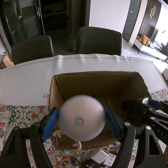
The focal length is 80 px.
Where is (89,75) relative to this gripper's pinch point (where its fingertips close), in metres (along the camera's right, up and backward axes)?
(0.016, 0.061, -0.052)

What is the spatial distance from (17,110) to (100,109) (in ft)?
1.176

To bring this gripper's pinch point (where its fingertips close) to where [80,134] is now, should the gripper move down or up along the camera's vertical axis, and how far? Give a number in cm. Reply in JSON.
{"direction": "down", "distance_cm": 2.5}

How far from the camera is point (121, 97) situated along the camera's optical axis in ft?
0.935

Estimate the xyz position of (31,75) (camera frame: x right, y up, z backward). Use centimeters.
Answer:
(-27.6, 5.0, -35.4)

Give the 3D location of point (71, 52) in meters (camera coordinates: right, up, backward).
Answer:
(-0.263, 0.653, -1.566)

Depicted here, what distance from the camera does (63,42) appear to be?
1.816 m

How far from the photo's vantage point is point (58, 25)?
2114 millimetres

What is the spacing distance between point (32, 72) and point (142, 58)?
8.748 feet

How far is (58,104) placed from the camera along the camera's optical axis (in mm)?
178

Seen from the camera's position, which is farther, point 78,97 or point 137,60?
point 137,60

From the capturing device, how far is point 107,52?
603 mm

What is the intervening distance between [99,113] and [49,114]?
67mm

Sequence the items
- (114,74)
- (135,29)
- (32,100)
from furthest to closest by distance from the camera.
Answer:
(135,29)
(32,100)
(114,74)

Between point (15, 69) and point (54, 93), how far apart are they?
0.469 m

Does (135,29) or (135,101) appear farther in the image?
(135,29)

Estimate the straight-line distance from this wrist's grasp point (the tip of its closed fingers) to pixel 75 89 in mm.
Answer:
99

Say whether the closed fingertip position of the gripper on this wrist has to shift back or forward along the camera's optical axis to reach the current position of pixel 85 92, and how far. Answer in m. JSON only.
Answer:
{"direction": "forward", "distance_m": 0.115}

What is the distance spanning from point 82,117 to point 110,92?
0.654 feet

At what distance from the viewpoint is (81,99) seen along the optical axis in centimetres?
10.7

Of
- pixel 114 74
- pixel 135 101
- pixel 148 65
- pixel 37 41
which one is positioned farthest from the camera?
pixel 148 65

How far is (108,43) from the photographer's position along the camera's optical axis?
56.2 centimetres

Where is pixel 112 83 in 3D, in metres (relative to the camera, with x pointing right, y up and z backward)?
(0.085, 0.001, -0.224)

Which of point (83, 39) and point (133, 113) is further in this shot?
point (83, 39)

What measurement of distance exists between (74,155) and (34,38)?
2.111 feet

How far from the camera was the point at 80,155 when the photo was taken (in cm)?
18.6

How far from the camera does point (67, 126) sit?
0.309ft
